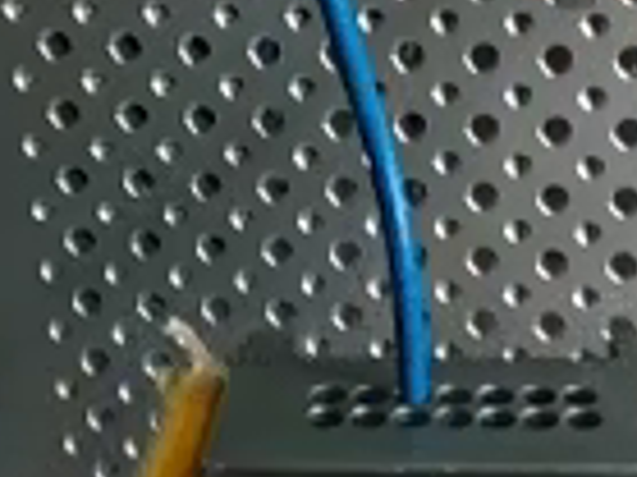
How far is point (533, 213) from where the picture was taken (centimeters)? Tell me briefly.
Point (533, 213) lies at roughly 38.4 centimeters from the camera.
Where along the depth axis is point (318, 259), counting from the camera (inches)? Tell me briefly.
The distance between the lens and point (318, 259) is 15.9 inches.
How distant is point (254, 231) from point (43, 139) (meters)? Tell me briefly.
Straight-line distance, point (43, 139) to point (254, 231): 0.066 meters.
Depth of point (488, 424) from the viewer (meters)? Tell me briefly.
In this image, the depth of point (488, 424) is roughly 0.124 meters.
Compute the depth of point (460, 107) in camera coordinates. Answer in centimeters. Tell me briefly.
Point (460, 107) has a depth from the camera of 37.6 centimeters.
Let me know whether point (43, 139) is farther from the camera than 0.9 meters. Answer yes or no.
No.
